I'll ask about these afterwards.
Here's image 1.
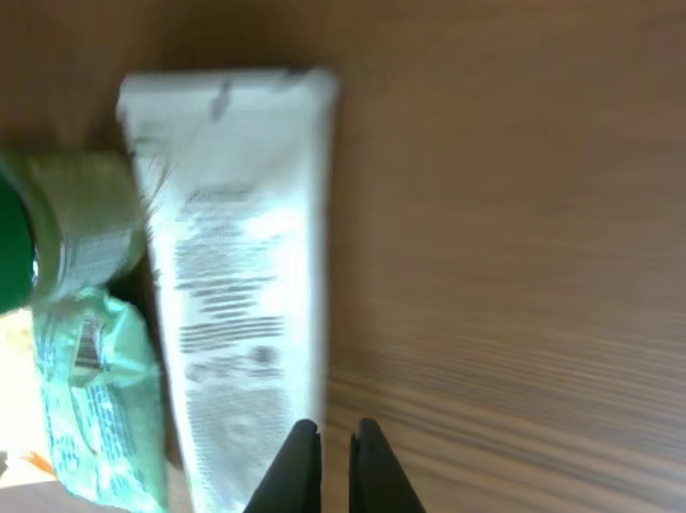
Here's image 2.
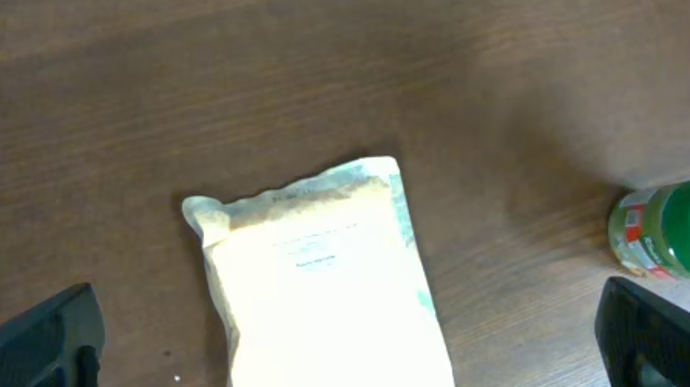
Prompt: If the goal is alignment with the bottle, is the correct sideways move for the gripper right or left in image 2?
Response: right

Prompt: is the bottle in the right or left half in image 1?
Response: left

